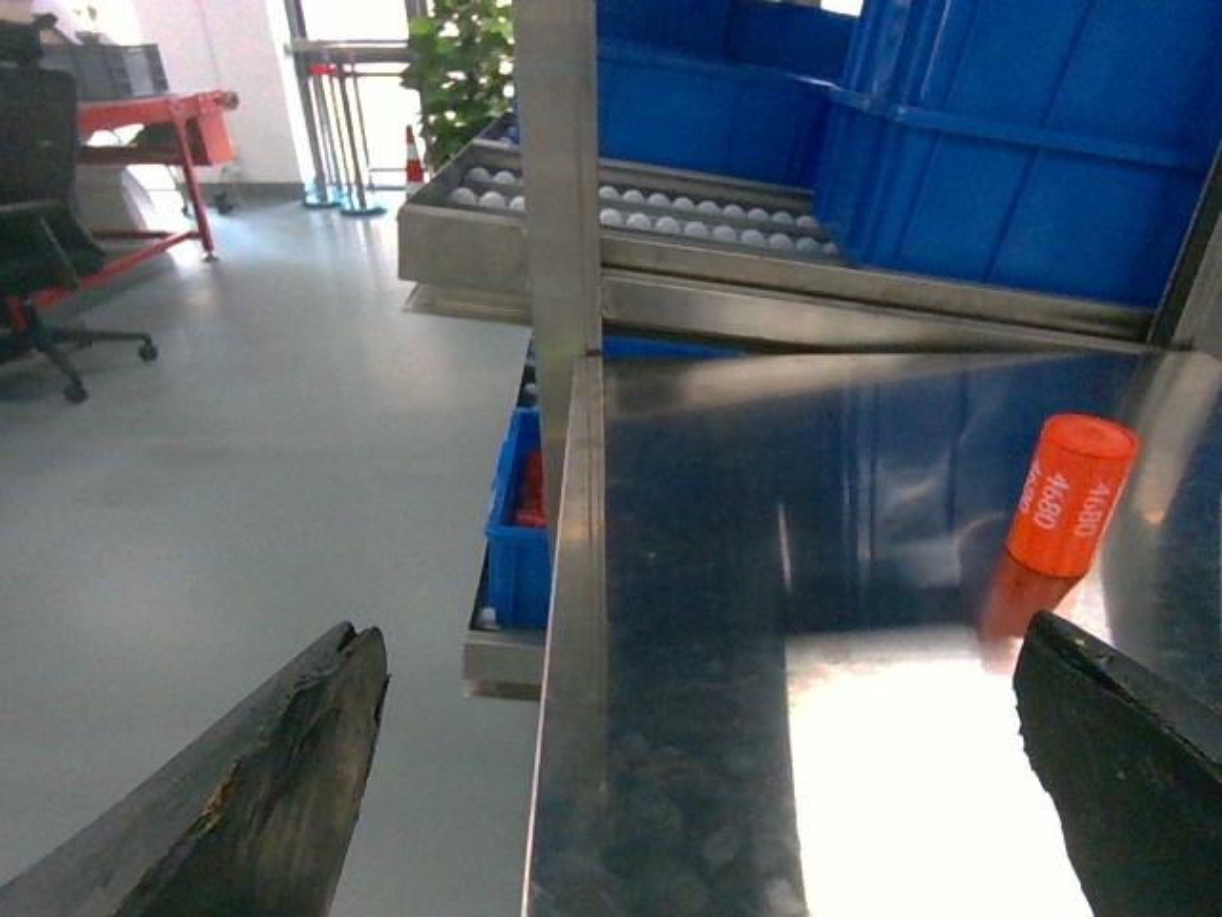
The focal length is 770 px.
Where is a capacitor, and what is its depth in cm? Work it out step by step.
Position in the image: (1070, 493)
Opposite edges: (1045, 573), (1097, 418)
Span in pixels = √((1097 − 1045)² + (573 − 418)²) = 163 px
Actual span ≈ 9.3 cm
Distance = focal length × actual span / span in pixels = 770 × 9.3 / 163 = 43.9 cm
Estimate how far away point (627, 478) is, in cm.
54.4
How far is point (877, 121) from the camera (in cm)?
81.8
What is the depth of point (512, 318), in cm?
75.2
